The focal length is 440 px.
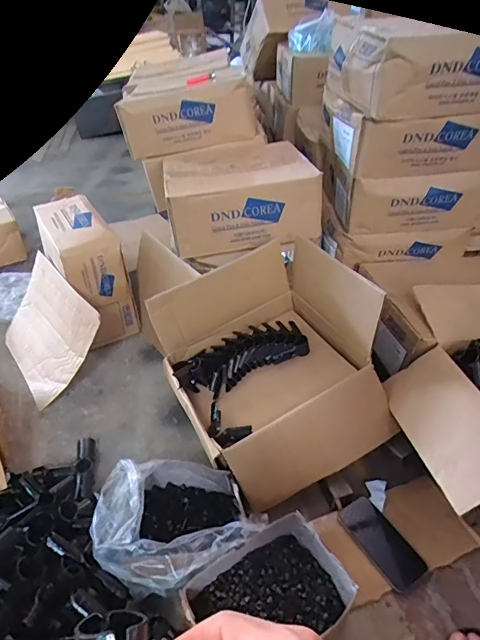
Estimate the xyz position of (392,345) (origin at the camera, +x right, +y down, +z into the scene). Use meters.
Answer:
(0.313, 0.051, 0.913)

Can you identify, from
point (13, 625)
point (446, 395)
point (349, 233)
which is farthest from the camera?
point (349, 233)

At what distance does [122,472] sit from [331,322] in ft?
1.565

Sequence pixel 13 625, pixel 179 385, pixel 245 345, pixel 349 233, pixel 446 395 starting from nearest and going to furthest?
1. pixel 13 625
2. pixel 446 395
3. pixel 179 385
4. pixel 245 345
5. pixel 349 233

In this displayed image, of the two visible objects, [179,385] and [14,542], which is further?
[179,385]

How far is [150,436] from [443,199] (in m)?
0.824

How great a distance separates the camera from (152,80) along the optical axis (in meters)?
1.592

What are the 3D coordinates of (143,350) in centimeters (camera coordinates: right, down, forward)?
(-25.4, 8.0, 117.4)

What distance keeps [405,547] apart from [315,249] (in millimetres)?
551

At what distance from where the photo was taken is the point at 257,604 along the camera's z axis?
24.57 inches

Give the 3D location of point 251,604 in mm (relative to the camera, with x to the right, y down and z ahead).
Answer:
(16, 399, 624)

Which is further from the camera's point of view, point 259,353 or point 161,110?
point 161,110

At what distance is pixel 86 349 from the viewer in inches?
38.64

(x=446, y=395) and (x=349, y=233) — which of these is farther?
(x=349, y=233)

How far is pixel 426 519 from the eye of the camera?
78.3 centimetres

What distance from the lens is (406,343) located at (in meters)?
0.867

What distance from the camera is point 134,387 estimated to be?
3.441 ft

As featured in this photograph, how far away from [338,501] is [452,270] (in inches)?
25.65

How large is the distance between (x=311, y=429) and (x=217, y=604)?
307mm

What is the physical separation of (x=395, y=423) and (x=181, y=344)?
1.457 ft

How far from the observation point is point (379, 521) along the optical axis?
2.508ft

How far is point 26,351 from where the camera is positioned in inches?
43.30

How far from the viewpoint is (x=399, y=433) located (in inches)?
30.41
